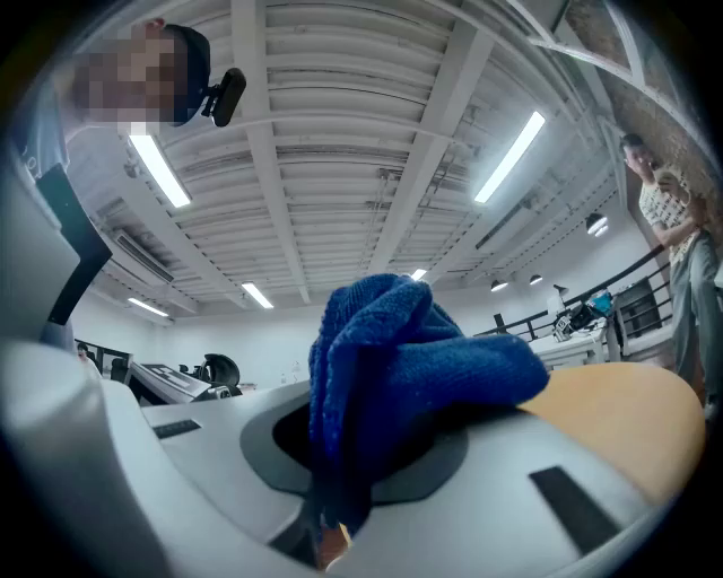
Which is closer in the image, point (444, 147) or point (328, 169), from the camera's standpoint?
point (444, 147)

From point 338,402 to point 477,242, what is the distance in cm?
378.4

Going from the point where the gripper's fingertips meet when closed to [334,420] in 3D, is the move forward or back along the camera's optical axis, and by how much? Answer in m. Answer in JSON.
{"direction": "back", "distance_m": 0.048}

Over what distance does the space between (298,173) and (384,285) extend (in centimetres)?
204.2

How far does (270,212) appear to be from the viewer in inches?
69.04

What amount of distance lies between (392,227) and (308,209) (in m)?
1.158

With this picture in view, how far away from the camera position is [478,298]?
424.0 centimetres

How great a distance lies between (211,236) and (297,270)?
1506mm

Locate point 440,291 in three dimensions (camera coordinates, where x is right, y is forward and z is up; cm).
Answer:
(218.0, 441.8, -10.7)

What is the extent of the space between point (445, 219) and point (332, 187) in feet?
6.374

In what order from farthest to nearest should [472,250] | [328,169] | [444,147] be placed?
[472,250] → [328,169] → [444,147]

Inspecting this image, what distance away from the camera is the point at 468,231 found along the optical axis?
2.864 meters

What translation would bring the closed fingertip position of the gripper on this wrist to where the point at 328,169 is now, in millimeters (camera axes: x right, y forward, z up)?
(-338, 1507, 1327)

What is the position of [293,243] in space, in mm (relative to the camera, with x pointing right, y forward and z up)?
(-978, 2358, 652)

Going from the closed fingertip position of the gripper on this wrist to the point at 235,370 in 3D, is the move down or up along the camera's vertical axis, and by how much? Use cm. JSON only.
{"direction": "down", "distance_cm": 33.2}

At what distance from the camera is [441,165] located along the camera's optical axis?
5.612 ft

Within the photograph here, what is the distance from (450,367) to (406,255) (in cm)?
359.3

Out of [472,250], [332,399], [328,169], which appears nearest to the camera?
[332,399]

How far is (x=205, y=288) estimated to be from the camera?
304.5 cm

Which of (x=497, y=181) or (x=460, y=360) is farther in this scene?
(x=497, y=181)

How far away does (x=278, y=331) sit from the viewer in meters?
3.548

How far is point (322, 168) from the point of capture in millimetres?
1588

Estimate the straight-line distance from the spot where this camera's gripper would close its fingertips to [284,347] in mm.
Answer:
3890

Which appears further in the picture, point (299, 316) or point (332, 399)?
point (299, 316)

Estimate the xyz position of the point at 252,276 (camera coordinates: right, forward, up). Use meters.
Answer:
(-2.191, 3.143, 0.242)

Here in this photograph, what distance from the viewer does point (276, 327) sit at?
3.571 m

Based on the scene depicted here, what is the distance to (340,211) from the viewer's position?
2.188 metres
